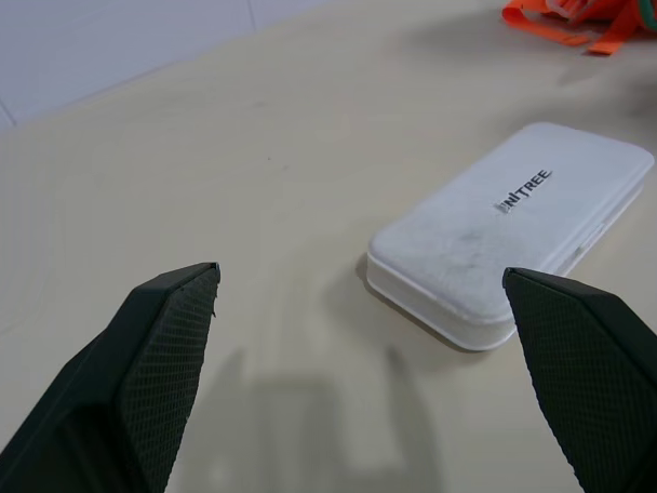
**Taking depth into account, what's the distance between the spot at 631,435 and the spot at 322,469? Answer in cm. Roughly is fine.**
Around 12 centimetres

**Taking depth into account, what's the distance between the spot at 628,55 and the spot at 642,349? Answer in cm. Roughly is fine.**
Around 41 centimetres

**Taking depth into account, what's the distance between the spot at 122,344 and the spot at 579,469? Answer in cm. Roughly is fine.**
Around 8 centimetres

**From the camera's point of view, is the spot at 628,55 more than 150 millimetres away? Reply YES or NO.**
YES

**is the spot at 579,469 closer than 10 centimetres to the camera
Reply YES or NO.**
YES

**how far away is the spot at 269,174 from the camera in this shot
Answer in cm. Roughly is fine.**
Around 30 centimetres

